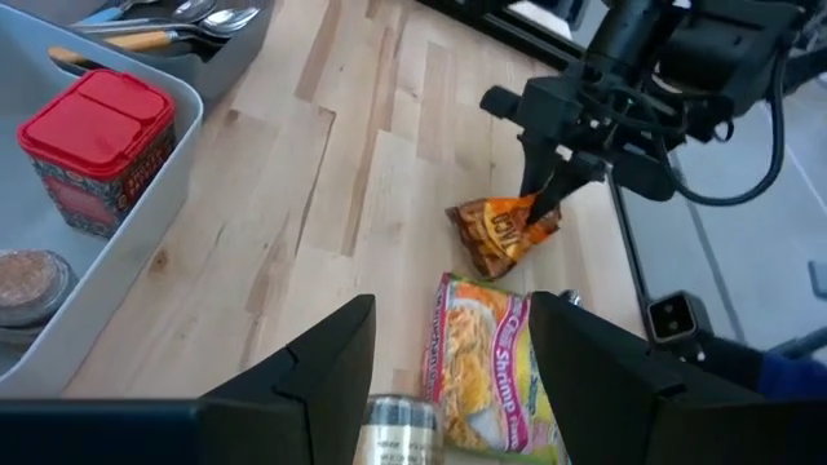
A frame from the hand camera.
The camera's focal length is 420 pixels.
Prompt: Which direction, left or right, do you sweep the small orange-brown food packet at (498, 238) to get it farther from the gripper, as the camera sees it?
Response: Right.

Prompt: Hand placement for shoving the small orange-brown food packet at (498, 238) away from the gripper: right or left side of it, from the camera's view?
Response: Left.

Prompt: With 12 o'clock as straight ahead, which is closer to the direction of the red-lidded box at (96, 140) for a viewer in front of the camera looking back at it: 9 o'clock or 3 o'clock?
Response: 3 o'clock.

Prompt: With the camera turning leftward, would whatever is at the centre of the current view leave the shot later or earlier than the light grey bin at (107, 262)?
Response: Earlier.

